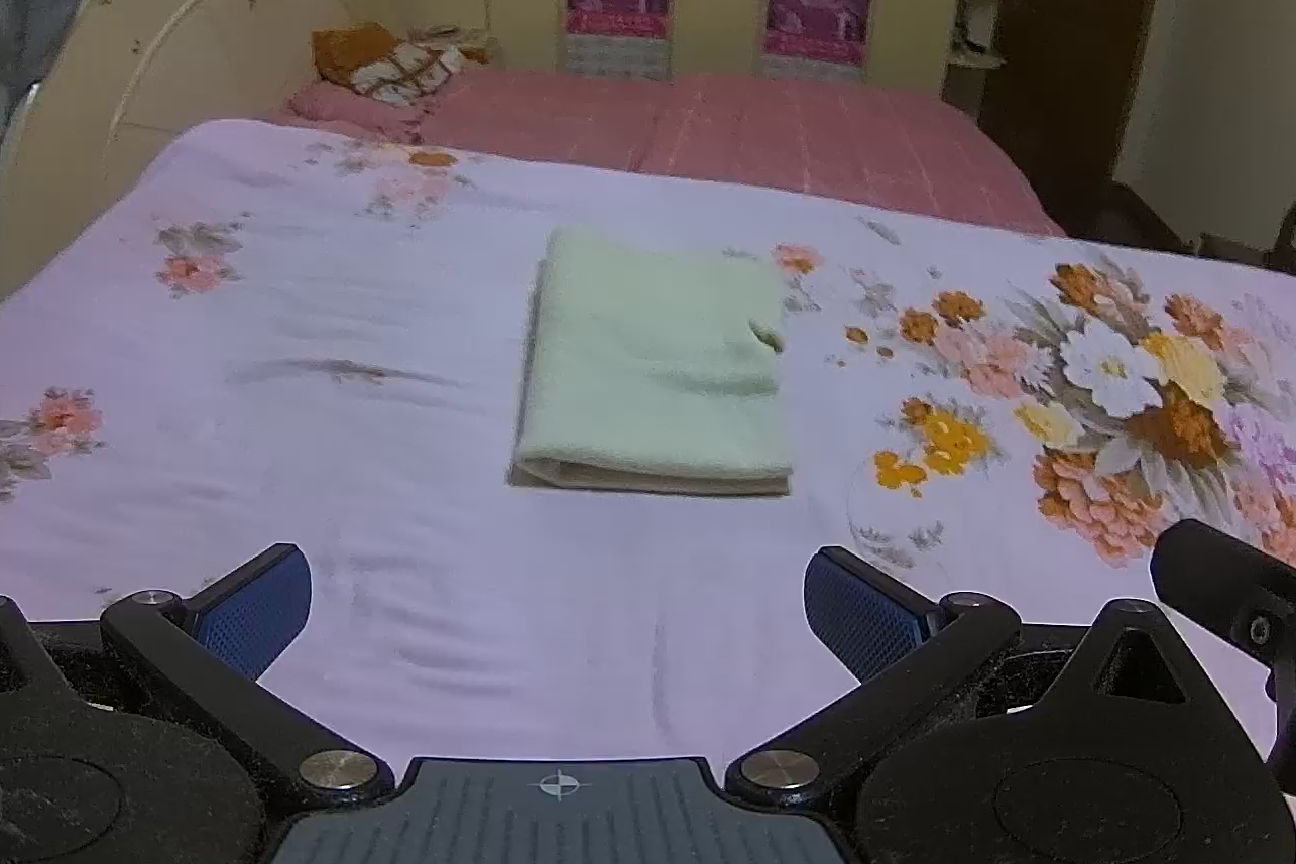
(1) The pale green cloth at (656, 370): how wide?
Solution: ~19.3 centimeters.
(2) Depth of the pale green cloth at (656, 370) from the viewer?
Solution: ~57.3 centimeters.
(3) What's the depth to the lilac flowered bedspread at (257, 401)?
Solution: ~55.2 centimeters.
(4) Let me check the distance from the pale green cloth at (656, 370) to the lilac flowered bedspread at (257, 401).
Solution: ~31.1 centimeters.
